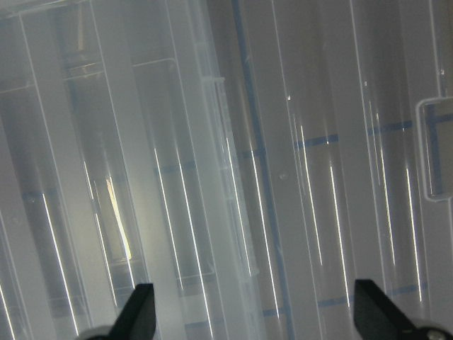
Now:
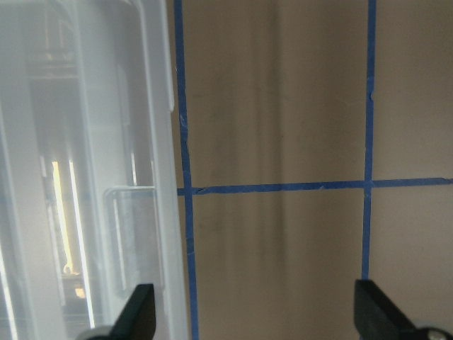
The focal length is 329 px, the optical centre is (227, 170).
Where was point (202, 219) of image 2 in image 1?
[278, 176]
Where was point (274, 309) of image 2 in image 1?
[358, 254]
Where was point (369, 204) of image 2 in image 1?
[435, 140]
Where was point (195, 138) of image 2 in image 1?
[263, 101]
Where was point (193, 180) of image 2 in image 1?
[266, 140]
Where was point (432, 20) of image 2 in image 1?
out of view
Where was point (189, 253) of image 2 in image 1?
[270, 210]
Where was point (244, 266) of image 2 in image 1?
[323, 216]
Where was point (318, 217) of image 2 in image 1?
[388, 159]
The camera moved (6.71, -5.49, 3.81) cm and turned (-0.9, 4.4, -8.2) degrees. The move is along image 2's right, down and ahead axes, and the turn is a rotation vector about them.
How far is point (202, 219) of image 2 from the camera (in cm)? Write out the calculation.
Same point in image 1: (278, 176)
Lens distortion: small
Corrected for the turn = (278, 176) rotated by (0.9, -4.4, 8.2) degrees = (251, 176)
Parallax in x = 251 − 202 = 49 px
Pixels from centre = 251 − 227 = 24 px
Depth = (focal length × move right − pixels from centre × move ahead) / parallax = (329 × 6.71 − 24 × 3.81) / 49 = (2207.59 − 91.44) / 49 = 2116.15 / 49 = 43.2 cm
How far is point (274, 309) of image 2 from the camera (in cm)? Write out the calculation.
Same point in image 1: (358, 254)
Lens distortion: small
Corrected for the turn = (358, 254) rotated by (0.9, -4.4, 8.2) degrees = (317, 262)
Parallax in y = 262 − 309 = -47 px
Pixels from centre = 262 − 170 = 92 px
Depth = (focal length × move down − pixels from centre × move ahead) / parallax = (329 × (-5.49) − 92 × 3.81) / (-47) = (-1806.21 − 350.52) / (-47) = -2156.73 / (-47) = 45.9 cm
